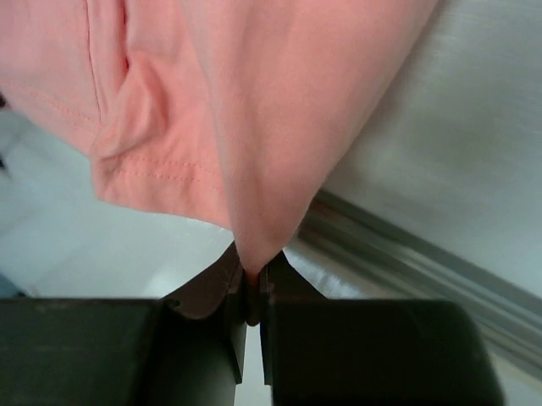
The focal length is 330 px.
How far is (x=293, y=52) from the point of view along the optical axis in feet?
0.319

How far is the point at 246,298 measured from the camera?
0.349 ft

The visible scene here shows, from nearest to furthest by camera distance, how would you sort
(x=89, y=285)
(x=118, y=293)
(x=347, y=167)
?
(x=347, y=167), (x=118, y=293), (x=89, y=285)

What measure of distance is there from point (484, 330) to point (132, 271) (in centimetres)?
27.8

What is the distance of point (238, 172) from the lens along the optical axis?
0.114 m

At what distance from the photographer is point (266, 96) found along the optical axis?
10.5 cm

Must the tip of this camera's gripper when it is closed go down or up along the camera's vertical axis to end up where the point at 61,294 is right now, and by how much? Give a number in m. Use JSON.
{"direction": "down", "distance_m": 0.130}

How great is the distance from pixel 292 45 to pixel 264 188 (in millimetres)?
46

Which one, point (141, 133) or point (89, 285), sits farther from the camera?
point (89, 285)

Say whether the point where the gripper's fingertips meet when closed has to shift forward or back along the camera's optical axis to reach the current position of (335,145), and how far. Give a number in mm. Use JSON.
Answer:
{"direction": "back", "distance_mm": 43}

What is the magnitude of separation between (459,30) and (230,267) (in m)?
0.091

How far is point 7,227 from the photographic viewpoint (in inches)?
19.05

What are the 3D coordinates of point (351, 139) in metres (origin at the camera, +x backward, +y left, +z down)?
(-0.109, -0.026, -0.022)

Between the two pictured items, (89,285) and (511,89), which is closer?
(511,89)

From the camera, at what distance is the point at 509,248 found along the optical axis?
0.363ft

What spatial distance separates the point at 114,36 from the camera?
0.134 metres

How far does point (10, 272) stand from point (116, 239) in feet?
2.064

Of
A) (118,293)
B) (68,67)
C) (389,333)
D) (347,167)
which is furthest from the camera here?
(118,293)

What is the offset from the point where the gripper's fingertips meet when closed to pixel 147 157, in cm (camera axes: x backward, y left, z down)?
(0.0, 5.0, -3.9)

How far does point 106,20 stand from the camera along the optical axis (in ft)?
0.434

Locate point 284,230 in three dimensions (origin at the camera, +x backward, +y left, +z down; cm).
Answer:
(-11.9, -0.5, 0.8)

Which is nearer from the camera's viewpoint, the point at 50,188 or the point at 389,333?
the point at 389,333

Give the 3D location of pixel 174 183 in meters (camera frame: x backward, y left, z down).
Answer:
(-0.149, 0.044, -0.011)

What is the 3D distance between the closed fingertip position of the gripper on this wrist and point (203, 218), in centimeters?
2.8

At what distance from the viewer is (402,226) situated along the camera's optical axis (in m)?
0.129

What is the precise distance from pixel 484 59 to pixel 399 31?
0.023 metres
